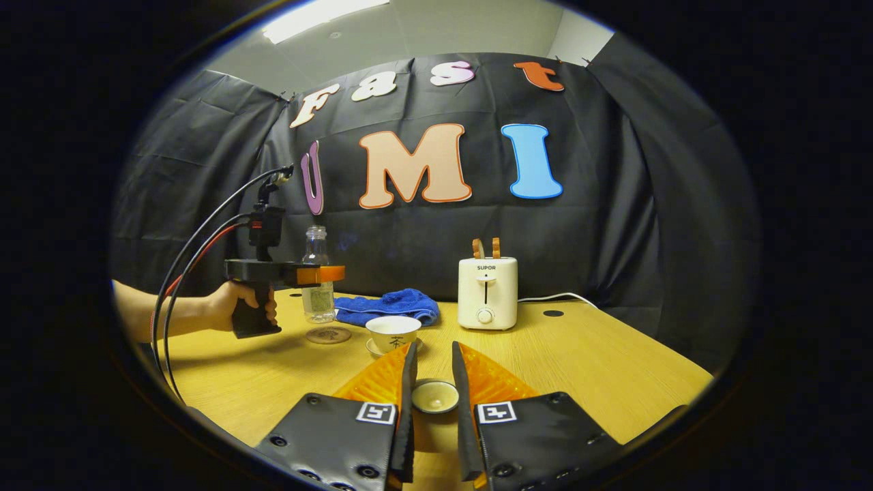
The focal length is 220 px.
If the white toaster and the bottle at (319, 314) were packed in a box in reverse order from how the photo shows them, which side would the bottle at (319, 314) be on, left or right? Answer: right
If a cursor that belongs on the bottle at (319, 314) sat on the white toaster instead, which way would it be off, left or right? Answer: right
